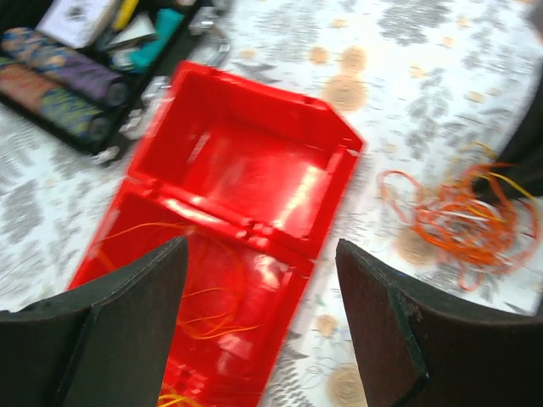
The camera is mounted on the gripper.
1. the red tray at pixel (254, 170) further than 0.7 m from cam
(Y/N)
N
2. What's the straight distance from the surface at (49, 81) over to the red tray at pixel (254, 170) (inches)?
approx. 10.0 in
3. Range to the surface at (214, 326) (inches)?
approx. 12.7 in
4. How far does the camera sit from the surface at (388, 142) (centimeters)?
approx. 33.7 cm
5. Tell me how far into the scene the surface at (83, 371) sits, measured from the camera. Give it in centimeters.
approx. 6.6 cm
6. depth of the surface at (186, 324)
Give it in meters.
approx. 0.325 m
